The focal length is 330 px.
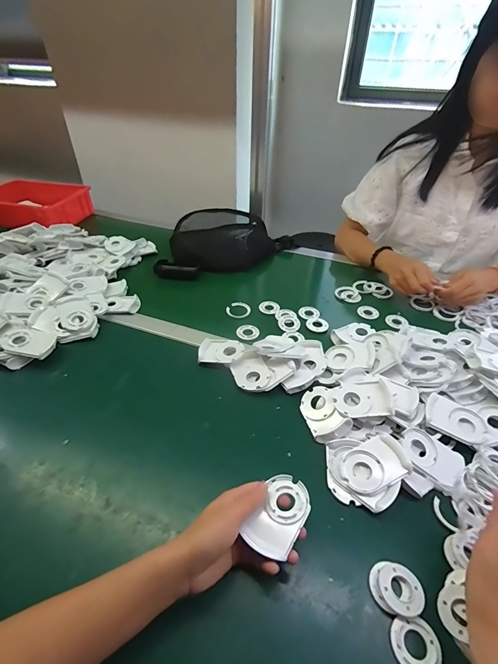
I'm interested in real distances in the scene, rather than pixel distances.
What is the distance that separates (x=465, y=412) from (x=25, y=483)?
0.610 meters

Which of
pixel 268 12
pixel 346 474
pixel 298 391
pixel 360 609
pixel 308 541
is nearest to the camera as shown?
pixel 360 609

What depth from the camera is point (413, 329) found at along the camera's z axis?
637mm

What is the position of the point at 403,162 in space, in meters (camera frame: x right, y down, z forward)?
(0.371, -0.409, 0.797)

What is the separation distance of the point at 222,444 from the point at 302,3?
1449 mm

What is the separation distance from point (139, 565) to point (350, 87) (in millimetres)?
1691

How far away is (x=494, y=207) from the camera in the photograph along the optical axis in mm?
791

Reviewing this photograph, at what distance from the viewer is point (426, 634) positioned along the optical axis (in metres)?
0.320

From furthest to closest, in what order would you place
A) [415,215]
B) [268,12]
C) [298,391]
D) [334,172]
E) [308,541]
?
[334,172] > [415,215] > [268,12] > [298,391] > [308,541]

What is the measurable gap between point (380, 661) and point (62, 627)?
0.937 ft

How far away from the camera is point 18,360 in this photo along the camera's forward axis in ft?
1.889

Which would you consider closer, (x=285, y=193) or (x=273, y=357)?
(x=273, y=357)

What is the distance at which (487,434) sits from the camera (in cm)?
46.7

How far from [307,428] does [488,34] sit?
79.9 cm

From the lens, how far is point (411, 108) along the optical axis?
142.5cm

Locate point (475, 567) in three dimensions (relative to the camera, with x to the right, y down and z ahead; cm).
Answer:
(20.3, 21.2, 29.7)

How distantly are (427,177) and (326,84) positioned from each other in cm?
84.4

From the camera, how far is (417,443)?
462 mm

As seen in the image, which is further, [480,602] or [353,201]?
[353,201]

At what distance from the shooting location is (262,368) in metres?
0.571

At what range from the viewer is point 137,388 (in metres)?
0.539

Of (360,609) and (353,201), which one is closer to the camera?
(360,609)

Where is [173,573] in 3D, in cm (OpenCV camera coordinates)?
(-6.9, 22.3, 30.5)
